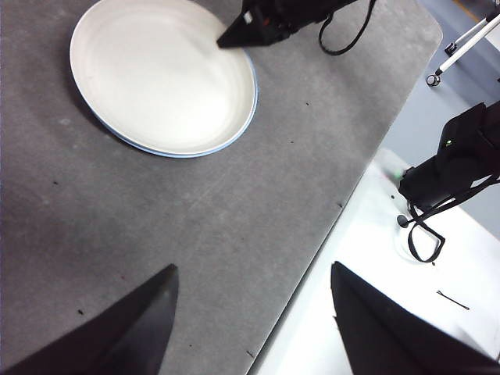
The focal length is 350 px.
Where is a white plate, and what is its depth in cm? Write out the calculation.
Location: (155, 74)
Opposite edges: (73, 78), (255, 78)
Size in the image = 255 − 73 = 182 px
Physical size ≈ 21.1 cm
Distance = focal length × physical size / size in the image = 350 × 21.1 / 182 = 40.6 cm
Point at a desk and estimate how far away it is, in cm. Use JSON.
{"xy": [234, 203], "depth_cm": 40.6}
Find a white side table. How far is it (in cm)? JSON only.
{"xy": [354, 242], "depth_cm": 45.2}
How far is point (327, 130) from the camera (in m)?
0.518
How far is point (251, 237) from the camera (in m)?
0.397
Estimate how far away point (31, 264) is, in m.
0.299
